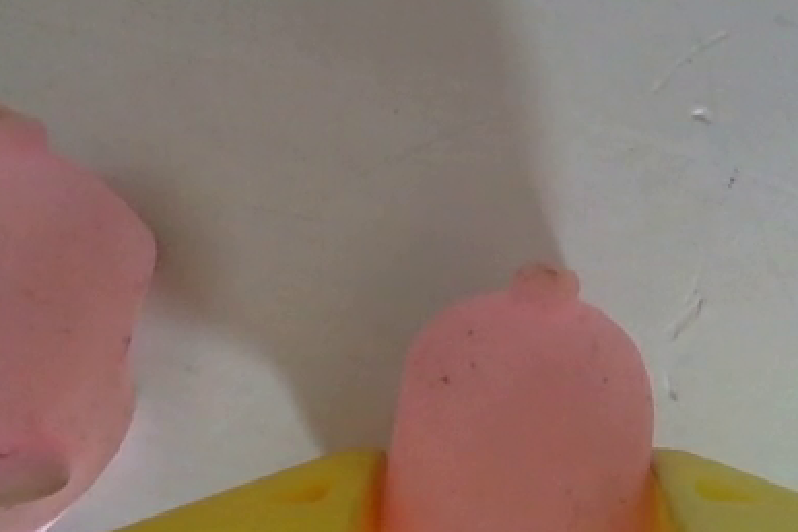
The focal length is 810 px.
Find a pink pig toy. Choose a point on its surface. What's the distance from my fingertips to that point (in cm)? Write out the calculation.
Where the fingertips would meet: at (517, 494), depth ≈ 9.4 cm
Pink pig toy: at (514, 411), depth ≈ 8.3 cm
Forward = object depth - fingertip depth = 8.3 - 9.4 = -1.1 cm
Right of the fingertips ≈ 0.0 cm
Down from the fingertips ≈ -1.3 cm
Distance = √(forward² + right² + down²) = √((-1.1)² + 0.0² + (-1.3)²) = 1.7 cm
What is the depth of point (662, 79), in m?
0.108
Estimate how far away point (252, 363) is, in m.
0.102
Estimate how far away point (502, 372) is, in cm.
8.4
